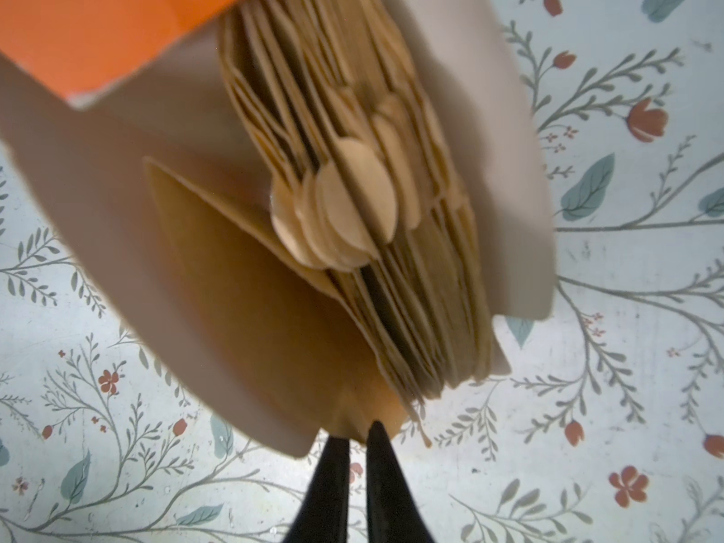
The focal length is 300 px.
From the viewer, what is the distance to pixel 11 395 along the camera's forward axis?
0.586 feet

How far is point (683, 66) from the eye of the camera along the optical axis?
12.7 cm

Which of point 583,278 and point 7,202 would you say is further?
point 7,202

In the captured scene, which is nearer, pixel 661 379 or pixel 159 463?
pixel 661 379

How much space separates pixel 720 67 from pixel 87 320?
0.323 m

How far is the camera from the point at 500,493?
0.479ft

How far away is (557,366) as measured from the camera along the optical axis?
140mm

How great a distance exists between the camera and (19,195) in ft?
0.560

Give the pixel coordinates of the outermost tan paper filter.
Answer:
(245,306)

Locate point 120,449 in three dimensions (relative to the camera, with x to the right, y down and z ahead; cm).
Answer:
(-13.6, 9.4, 17.1)

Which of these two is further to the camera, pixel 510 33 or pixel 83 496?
pixel 83 496

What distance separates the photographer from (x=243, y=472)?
0.162 meters

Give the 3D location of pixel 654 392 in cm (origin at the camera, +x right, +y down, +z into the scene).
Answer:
(12.8, 5.0, 13.5)

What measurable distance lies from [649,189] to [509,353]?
8.9 cm

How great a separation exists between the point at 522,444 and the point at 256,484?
13.5 cm

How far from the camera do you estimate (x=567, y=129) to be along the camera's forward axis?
0.439 ft

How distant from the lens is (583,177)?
13.4cm

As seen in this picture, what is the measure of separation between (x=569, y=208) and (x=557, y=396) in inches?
3.14
